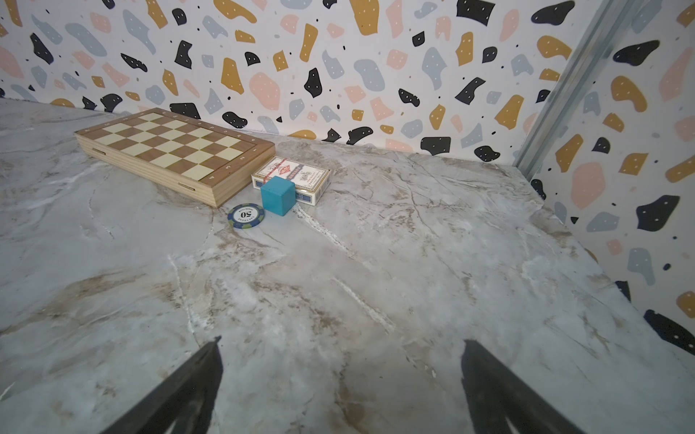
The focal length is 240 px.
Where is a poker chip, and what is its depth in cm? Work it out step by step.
Position in the image: (247, 214)
Edge pixels: (227, 216), (264, 216)
Span in the image = 264 - 227 = 37 px
True span ~ 4.0 cm
Distance = focal length * true span / span in the image = 240 * 4.0 / 37 = 25.9 cm
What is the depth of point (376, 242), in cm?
27.4
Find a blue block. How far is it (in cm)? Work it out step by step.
Position in the image: (278, 195)
Edge pixels: (260, 188), (295, 202)
Span in the image = sqrt((295 - 260)**2 + (202 - 188)**2) = 38 px
True span ~ 4.3 cm
Distance = focal length * true span / span in the image = 240 * 4.3 / 38 = 27.2 cm
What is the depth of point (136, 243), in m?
0.243
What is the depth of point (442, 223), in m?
0.307
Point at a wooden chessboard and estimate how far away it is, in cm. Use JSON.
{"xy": [192, 156], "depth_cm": 31.2}
